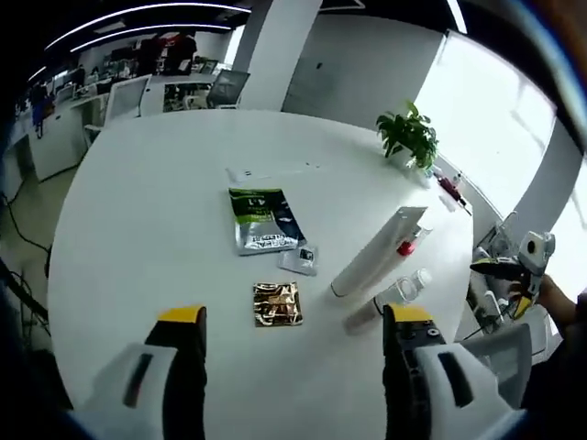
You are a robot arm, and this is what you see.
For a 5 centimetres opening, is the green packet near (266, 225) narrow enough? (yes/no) no
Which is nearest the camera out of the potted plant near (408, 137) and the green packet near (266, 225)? the green packet
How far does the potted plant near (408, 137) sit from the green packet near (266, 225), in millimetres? 835 millimetres
